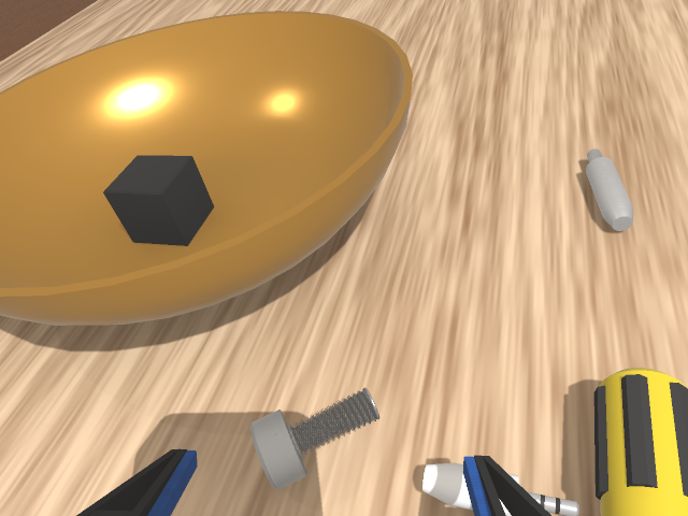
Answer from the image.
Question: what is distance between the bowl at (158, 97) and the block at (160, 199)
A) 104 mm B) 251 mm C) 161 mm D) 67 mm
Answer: A

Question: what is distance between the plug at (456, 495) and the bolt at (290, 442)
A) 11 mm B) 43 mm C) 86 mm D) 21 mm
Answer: B

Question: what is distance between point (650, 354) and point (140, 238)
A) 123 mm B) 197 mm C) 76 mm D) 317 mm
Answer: B

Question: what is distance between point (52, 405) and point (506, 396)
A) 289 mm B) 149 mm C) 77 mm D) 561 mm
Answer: B

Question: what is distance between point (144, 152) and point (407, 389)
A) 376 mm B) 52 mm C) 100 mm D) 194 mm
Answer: D

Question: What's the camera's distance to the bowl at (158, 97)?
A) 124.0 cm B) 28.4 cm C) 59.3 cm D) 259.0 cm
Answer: B

